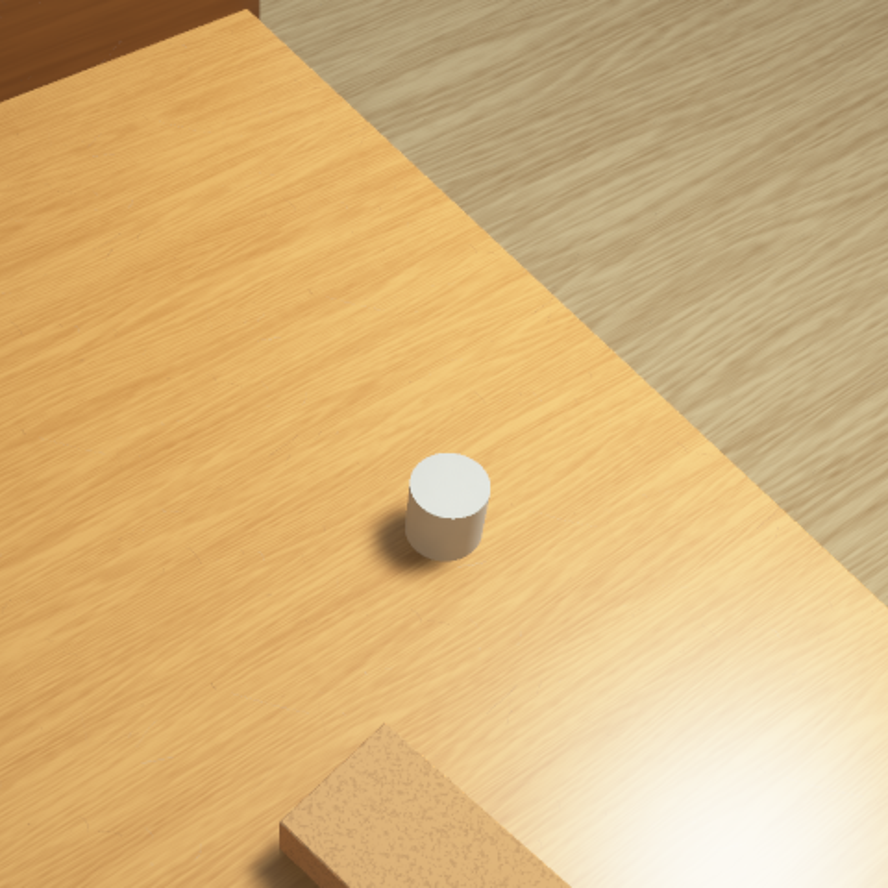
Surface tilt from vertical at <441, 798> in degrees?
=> 90°.
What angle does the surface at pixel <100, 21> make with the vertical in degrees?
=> 0°.
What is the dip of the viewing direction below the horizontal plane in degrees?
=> 52°.
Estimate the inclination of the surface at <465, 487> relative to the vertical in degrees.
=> 90°.
